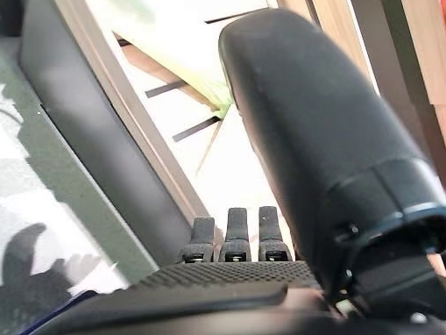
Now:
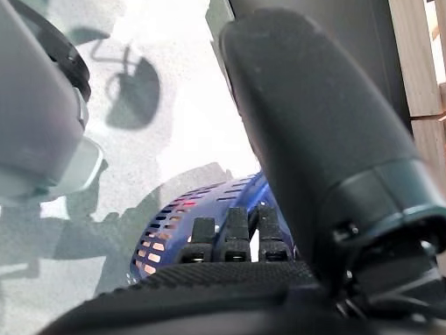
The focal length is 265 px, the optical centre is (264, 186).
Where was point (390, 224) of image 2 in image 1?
on the gripper
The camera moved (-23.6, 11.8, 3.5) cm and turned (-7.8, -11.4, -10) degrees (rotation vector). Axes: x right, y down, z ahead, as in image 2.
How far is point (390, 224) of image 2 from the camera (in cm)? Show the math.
Match in image 1: it moves with the camera, so can't triangulate
Depth by eye ~ 5.3 cm
